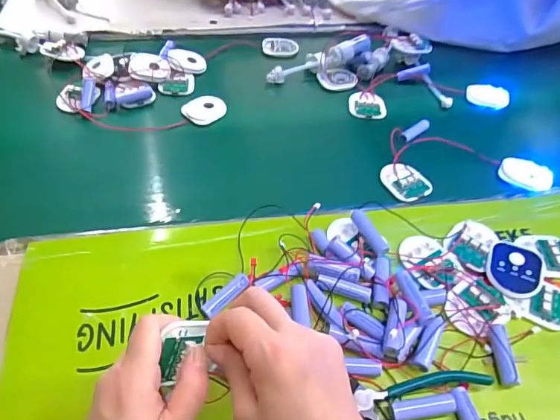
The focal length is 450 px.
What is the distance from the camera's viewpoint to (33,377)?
34.4 cm

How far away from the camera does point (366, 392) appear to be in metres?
0.362

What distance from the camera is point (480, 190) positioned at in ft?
1.807

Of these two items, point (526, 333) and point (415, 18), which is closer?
point (526, 333)

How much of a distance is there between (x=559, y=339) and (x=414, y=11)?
1.881 feet

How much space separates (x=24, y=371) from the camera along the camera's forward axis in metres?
0.345

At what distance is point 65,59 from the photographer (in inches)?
25.12

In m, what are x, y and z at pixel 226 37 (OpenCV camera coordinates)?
(-0.094, -0.295, 0.757)

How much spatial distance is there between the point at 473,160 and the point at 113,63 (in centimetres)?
51.6

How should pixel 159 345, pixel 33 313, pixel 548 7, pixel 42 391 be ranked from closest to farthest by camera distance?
pixel 159 345 → pixel 42 391 → pixel 33 313 → pixel 548 7

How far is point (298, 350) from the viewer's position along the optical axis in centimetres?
25.4

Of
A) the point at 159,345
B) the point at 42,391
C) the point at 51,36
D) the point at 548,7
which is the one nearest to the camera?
the point at 159,345

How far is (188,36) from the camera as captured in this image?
748 millimetres

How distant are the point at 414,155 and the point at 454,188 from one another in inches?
2.50

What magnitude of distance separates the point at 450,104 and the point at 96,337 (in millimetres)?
556

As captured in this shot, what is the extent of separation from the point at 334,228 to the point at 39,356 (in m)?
0.297

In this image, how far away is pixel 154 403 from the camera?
25.5 cm

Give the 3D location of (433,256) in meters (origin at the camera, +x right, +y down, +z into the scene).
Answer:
(0.148, 0.045, 0.448)

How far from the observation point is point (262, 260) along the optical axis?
0.432 meters

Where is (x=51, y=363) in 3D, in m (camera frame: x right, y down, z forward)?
(-0.187, 0.125, 0.352)

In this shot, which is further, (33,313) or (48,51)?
(48,51)

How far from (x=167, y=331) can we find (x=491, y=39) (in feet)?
2.483

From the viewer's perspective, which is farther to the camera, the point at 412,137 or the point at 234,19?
the point at 234,19
